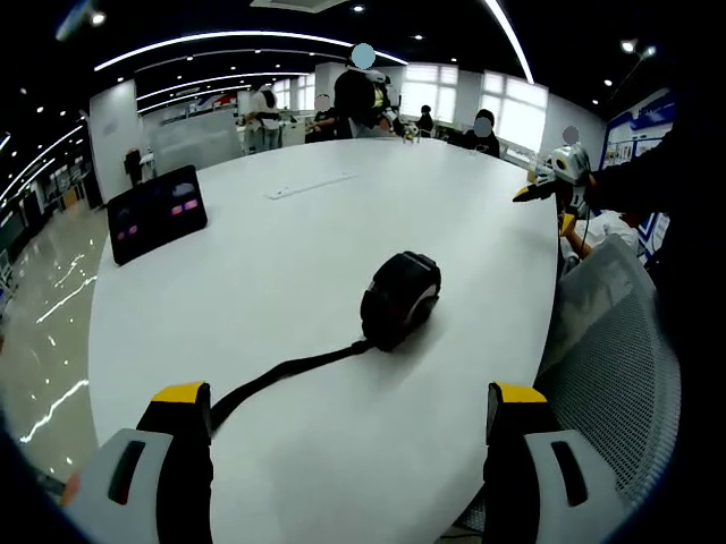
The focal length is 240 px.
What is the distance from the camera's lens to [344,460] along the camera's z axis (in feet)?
0.485

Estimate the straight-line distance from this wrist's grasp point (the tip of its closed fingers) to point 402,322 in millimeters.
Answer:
95

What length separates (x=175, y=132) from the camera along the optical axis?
0.680 m

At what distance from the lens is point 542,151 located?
3236 millimetres

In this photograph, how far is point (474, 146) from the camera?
1.717m

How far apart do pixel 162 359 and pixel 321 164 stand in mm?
753

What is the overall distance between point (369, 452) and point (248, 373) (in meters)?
0.131

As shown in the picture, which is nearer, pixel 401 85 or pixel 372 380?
pixel 372 380

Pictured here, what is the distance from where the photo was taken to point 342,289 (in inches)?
11.75

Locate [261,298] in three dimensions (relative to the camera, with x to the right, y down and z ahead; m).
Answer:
(-0.117, 0.028, 0.278)

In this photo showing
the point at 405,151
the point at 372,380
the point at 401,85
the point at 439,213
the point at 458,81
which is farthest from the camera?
the point at 401,85

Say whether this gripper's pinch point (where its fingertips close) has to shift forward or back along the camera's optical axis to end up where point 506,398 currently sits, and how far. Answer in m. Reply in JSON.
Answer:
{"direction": "back", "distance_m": 0.037}

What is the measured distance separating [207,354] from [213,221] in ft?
1.077

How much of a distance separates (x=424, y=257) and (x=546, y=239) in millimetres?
488

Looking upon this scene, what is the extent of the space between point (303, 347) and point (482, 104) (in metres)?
5.823

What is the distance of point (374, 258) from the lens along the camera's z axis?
13.85 inches

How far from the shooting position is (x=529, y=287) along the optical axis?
322mm

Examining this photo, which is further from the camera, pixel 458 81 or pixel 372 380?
pixel 458 81

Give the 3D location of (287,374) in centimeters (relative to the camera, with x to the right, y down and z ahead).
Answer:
(-6.5, 9.2, 20.5)

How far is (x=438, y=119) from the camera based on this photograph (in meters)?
4.547

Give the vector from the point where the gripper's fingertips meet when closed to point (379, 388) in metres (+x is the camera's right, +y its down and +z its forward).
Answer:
(0.017, 0.043, 0.086)

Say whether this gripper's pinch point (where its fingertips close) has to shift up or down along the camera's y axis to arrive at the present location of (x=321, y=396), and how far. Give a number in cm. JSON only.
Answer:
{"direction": "down", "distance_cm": 4.7}

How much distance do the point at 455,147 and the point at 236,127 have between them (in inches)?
58.16

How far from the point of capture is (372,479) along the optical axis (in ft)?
0.444

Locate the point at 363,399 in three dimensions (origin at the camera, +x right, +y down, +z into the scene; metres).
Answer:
(0.006, 0.109, 0.192)

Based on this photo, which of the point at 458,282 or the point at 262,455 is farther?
the point at 458,282

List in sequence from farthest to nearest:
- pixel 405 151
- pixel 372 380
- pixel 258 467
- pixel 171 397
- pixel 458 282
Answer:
pixel 405 151 → pixel 458 282 → pixel 372 380 → pixel 258 467 → pixel 171 397
